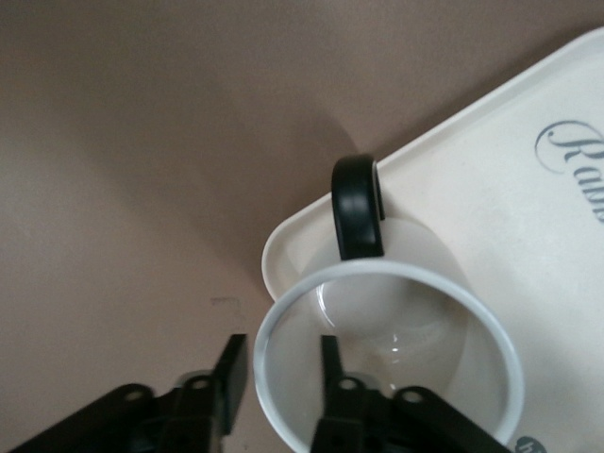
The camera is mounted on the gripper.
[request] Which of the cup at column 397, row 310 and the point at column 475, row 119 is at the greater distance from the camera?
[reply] The more distant is the cup at column 397, row 310.
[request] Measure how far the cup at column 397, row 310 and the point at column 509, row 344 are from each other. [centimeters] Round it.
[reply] The distance is about 10 cm.
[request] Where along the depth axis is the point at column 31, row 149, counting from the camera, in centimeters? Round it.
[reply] Maybe 24 cm.
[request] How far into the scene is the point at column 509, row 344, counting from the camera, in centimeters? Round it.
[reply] Its depth is about 12 cm.
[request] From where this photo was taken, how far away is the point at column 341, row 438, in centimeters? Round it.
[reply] Estimated at 9 cm.
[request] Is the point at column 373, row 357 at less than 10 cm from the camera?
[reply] no
